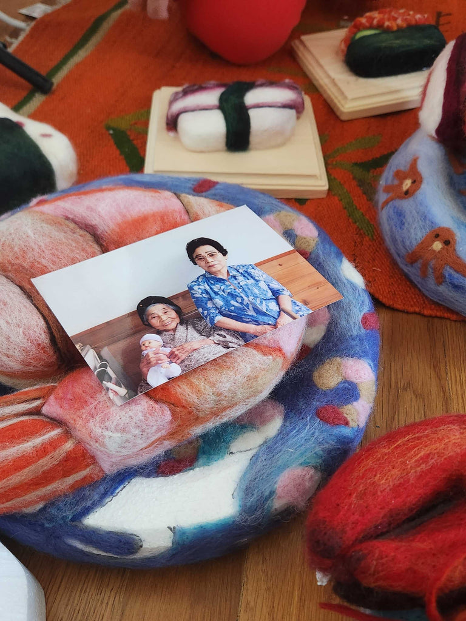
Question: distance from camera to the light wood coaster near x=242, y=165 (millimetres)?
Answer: About 678 mm from the camera.

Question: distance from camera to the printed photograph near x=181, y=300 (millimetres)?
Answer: About 438 mm from the camera.

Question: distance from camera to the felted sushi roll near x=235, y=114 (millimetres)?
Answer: About 665 mm from the camera.

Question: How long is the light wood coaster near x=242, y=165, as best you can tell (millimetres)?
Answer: close to 152 mm

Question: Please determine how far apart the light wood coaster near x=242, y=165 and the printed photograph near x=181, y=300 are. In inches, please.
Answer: About 11 in.

